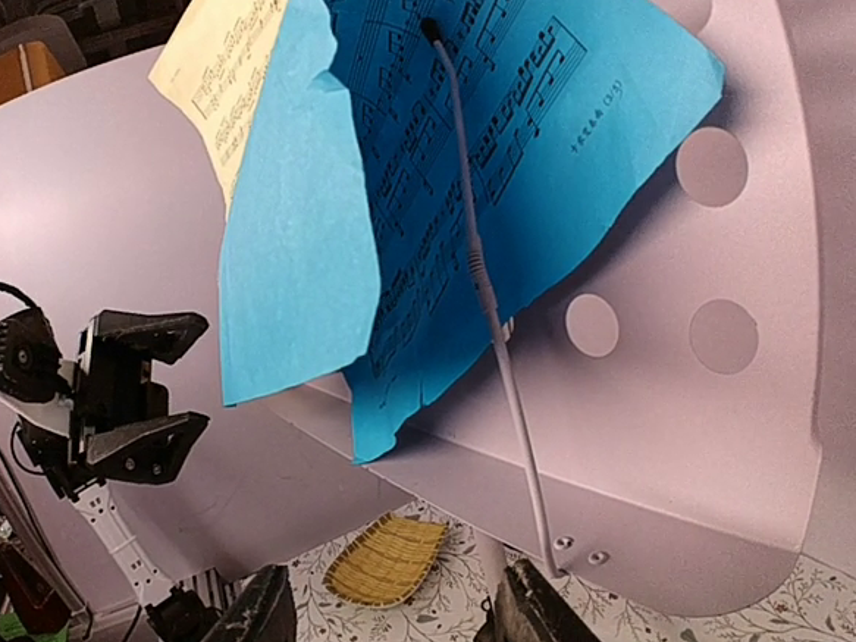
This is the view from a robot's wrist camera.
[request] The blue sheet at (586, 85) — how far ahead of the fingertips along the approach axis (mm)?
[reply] 61 mm.
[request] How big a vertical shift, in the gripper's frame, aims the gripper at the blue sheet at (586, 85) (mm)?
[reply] Up by 96 mm.
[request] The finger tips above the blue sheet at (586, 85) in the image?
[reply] No.
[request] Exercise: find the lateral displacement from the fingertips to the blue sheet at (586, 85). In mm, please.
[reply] Right by 48 mm.
